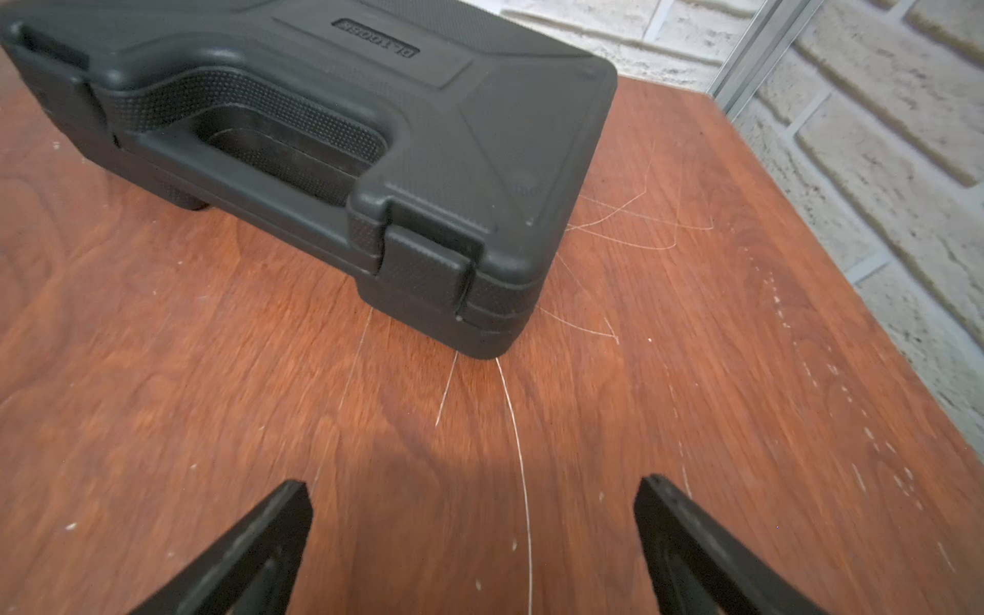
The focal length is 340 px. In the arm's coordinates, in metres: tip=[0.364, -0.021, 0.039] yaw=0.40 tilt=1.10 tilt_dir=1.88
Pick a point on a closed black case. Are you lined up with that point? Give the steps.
Closed black case: pixel (329, 134)
Spot straight below the gripper: (461, 515)
Error right in the picture ≈ -0.067 m
Error up in the picture ≈ 0.123 m
Picture right, in the arm's axes = (cos(yaw), sin(yaw)) = (cos(0.40), sin(0.40)) = (0.921, 0.389)
Picture up, in the arm's axes = (-sin(yaw), cos(yaw)) = (-0.389, 0.921)
Move = error right * picture right + error up * picture up = -0.067 * (0.921, 0.389) + 0.123 * (-0.389, 0.921) = (-0.110, 0.087) m
New position = tip + move = (0.364, -0.021) + (-0.110, 0.087) = (0.254, 0.066) m
Length of the move = sqrt((-0.110)^2 + 0.087^2) = 0.140 m
Lined up (within 0.02 m)? 0.140 >= 0.02, so no
